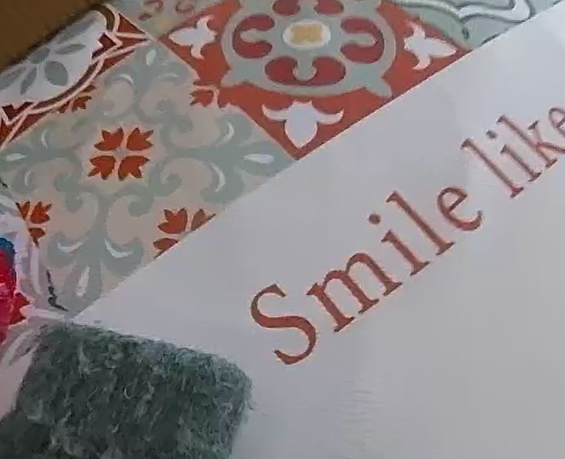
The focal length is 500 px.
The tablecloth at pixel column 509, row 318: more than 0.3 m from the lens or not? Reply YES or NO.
NO
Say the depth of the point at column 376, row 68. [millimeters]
That's 188 mm.
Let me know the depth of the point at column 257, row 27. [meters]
Somewhere near 0.209 m.
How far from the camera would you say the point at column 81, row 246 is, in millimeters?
Close to 165 mm.
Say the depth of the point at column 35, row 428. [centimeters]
It's 11.0 cm away.
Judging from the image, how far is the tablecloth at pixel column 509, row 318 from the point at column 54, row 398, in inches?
Looks like 5.1 in.
